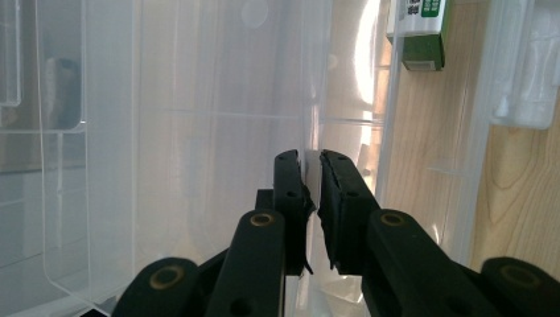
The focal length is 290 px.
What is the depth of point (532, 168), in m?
0.205
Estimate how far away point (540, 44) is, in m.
0.154
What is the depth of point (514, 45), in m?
0.131
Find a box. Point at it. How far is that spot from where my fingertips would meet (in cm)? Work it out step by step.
Where the fingertips would meet: at (304, 177), depth ≈ 11.4 cm
Box: at (423, 15), depth ≈ 14.9 cm
Ahead = object depth - fingertip depth = 14.9 - 11.4 = 3.5 cm
Right of the fingertips ≈ 6.5 cm
Down from the fingertips ≈ -8.2 cm
Total distance = sqrt(ahead^2 + right^2 + down^2) = sqrt(3.5^2 + 6.5^2 + (-8.2)^2) = 11.0 cm
